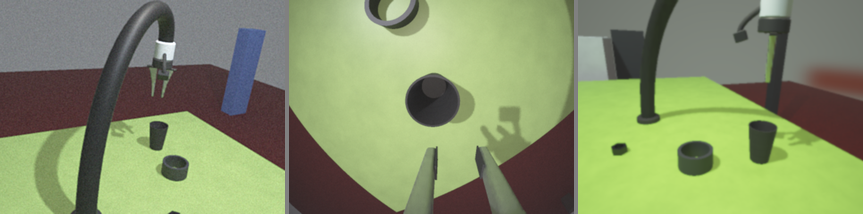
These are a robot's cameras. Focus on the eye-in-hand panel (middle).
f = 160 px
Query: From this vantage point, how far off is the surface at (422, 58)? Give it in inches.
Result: ~11.9 in
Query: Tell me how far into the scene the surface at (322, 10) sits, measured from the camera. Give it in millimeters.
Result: ~263 mm
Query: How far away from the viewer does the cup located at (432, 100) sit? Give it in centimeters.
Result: ~31.4 cm
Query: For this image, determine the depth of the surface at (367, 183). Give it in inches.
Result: ~17.0 in
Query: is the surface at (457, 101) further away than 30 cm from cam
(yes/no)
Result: No
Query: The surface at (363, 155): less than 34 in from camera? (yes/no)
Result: Yes
